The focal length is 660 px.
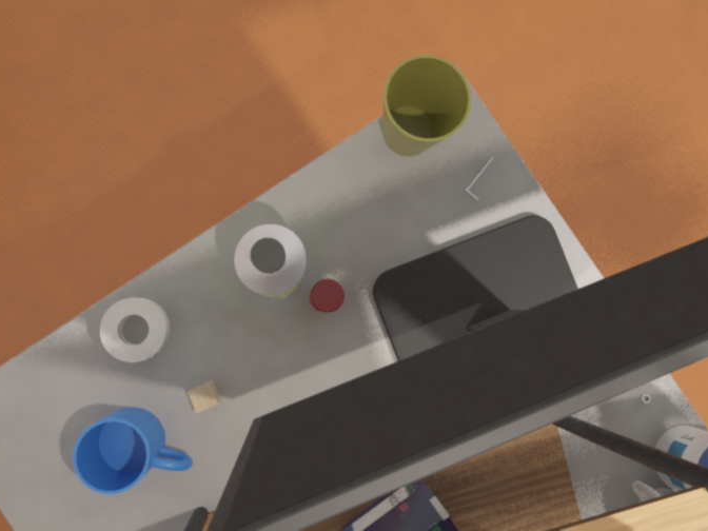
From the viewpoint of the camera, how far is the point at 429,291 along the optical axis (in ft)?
2.378

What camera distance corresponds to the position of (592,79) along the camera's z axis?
1.622 m

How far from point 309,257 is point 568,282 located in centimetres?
29.1

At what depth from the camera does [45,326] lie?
4.839 ft

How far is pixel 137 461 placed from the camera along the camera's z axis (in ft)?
2.273

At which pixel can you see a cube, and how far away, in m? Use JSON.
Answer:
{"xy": [203, 396], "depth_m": 0.684}

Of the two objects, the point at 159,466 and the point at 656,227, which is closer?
the point at 159,466

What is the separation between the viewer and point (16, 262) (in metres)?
1.479

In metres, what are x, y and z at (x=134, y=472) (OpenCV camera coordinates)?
(-0.229, 0.216, 0.691)

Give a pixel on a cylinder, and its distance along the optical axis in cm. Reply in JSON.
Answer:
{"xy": [327, 296], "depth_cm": 64.3}

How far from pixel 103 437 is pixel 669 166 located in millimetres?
1459

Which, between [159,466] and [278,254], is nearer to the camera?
[278,254]

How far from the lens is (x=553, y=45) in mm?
1620

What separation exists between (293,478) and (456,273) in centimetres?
45.0

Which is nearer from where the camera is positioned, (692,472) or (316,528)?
(692,472)

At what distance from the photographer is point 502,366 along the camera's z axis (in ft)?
1.267

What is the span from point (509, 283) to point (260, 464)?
43.4 cm

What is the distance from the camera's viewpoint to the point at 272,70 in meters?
1.558

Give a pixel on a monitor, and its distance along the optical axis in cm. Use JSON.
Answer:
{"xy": [516, 355], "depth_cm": 40.1}

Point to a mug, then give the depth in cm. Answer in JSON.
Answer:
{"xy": [123, 451], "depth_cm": 69.2}

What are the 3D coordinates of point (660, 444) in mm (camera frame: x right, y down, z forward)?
(341, 199, 732)
